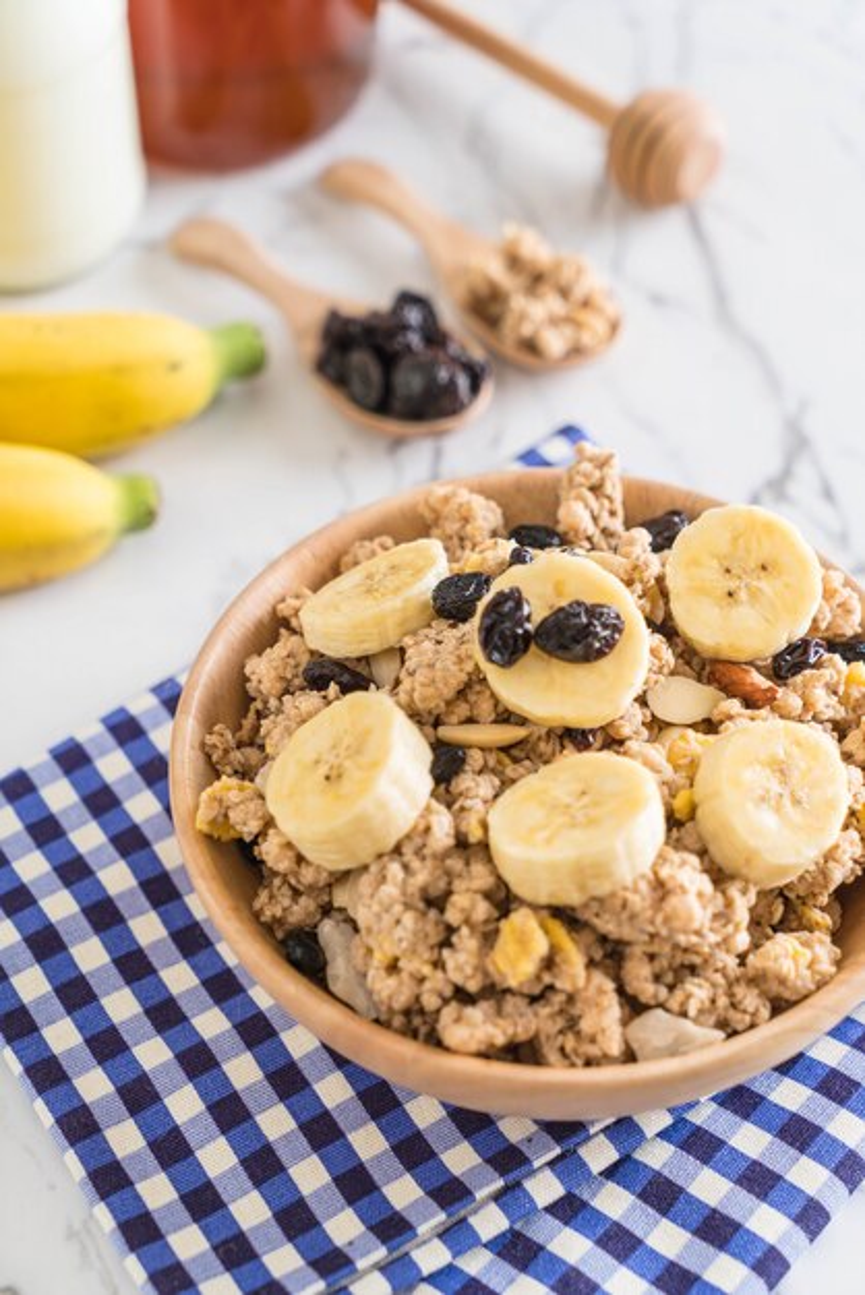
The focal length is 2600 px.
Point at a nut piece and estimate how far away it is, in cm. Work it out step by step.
Pixel: (667, 1035)
Opposite edges: (625, 1035), (723, 1037)
Size in pixels = sqrt((723 - 625)**2 + (1037 - 1035)**2) = 98 px
Real size ~ 1.7 cm
Distance from the camera = focal length * real size / size in pixels = 2600 * 1.7 / 98 = 45.1 cm
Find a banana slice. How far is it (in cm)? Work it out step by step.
Pixel: (350, 780)
Opposite edges: (301, 853), (398, 706)
Size in pixels = sqrt((398 - 301)**2 + (853 - 706)**2) = 176 px
Real size ~ 3.0 cm
Distance from the camera = focal length * real size / size in pixels = 2600 * 3.0 / 176 = 44.3 cm
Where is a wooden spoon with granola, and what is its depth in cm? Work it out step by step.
Pixel: (497, 278)
Opposite edges: (330, 166), (605, 350)
Size in pixels = sqrt((605 - 330)**2 + (350 - 166)**2) = 331 px
Real size ~ 7.7 cm
Distance from the camera = focal length * real size / size in pixels = 2600 * 7.7 / 331 = 60.5 cm
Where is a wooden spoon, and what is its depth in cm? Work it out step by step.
Pixel: (307, 319)
Opposite edges: (183, 224), (448, 431)
Size in pixels = sqrt((448 - 183)**2 + (431 - 224)**2) = 336 px
Real size ~ 8.0 cm
Distance from the camera = focal length * real size / size in pixels = 2600 * 8.0 / 336 = 61.9 cm
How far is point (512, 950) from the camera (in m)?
0.439
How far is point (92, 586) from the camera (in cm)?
56.3
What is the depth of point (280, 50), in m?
0.614
